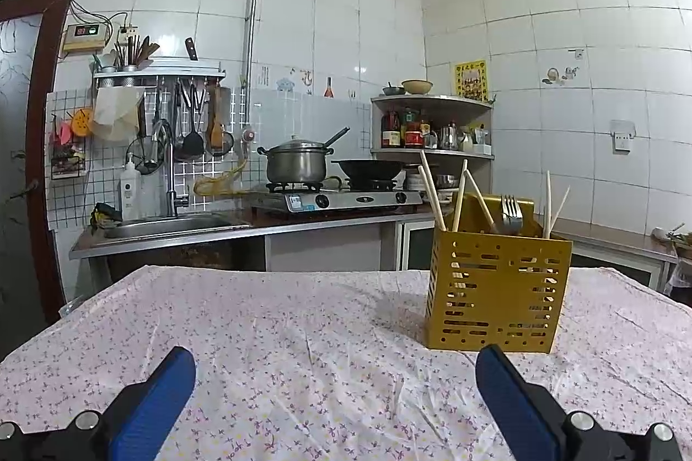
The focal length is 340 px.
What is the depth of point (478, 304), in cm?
33.6
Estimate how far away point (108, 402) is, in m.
0.227
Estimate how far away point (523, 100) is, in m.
1.641
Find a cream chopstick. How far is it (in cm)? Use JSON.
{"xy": [457, 212], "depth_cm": 37.9}
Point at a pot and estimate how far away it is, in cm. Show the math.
Location: (298, 160)
Opposite edges: (303, 140), (312, 183)
Span in the image = sqrt((312 - 303)^2 + (183 - 140)^2) = 44 px
Real span ≈ 17.8 cm
Depth = focal length * real span / span in the image = 340 * 17.8 / 44 = 137.5 cm
